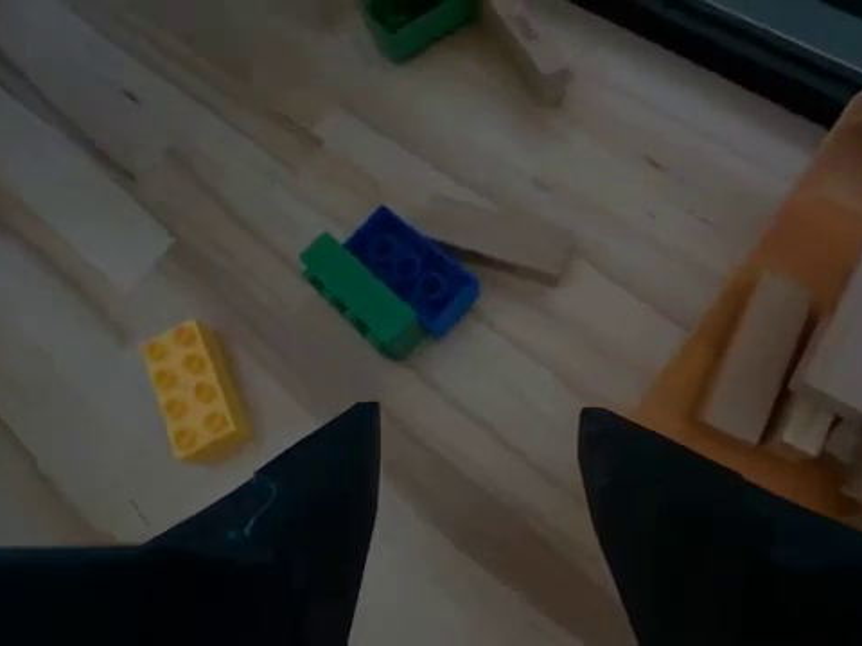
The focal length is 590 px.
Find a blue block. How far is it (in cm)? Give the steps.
Location: (399, 253)
Edge pixels: (366, 220), (462, 315)
Size in pixels = √((462 - 366)² + (315 - 220)²) = 135 px
Real size ≈ 6.7 cm
Depth = focal length × real size / size in pixels = 590 × 6.7 / 135 = 29.3 cm
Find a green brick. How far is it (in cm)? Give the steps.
Location: (379, 314)
Edge pixels: (307, 248), (413, 346)
Size in pixels = √((413 - 307)² + (346 - 248)²) = 144 px
Real size ≈ 6.9 cm
Depth = focal length × real size / size in pixels = 590 × 6.9 / 144 = 28.3 cm
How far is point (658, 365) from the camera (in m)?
0.271
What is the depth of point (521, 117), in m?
0.321
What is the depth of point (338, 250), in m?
0.278
